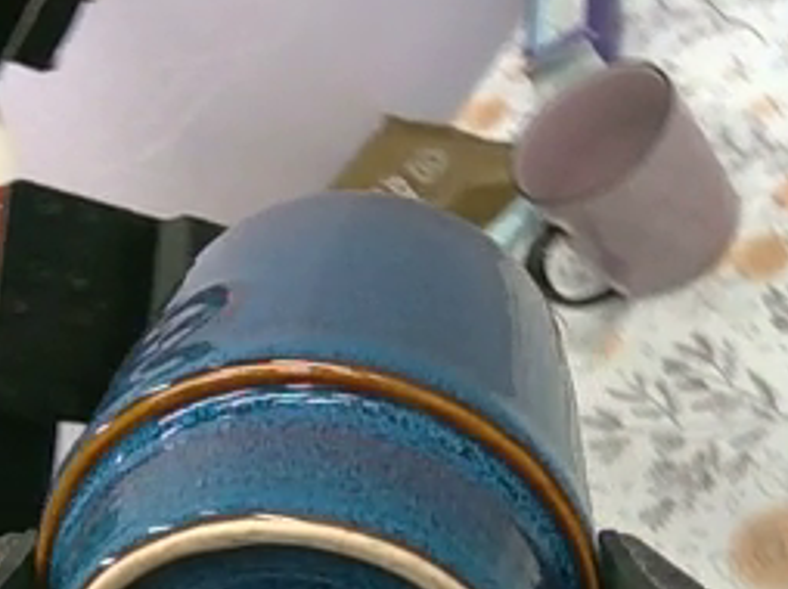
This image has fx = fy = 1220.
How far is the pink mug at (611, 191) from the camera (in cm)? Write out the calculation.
Actual size ≈ 11.5 cm
Edges: (559, 94), (664, 291)
Apparent size = sqrt((664 - 559)^2 + (291 - 94)^2) = 223 px
Depth = focal length * actual size / apparent size = 1220 * 11.5 / 223 = 62.9 cm
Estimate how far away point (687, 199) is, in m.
0.58
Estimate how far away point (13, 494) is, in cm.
26.1
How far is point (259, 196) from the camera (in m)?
0.82
